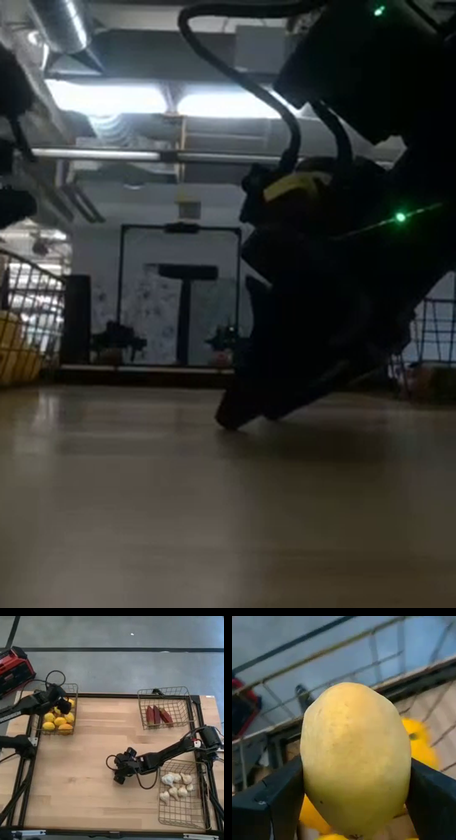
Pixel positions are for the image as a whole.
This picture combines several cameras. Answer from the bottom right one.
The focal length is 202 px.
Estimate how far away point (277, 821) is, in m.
0.064
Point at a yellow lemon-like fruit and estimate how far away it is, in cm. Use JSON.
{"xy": [356, 759], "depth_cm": 8.4}
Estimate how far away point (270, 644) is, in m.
1.638
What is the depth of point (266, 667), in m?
1.535
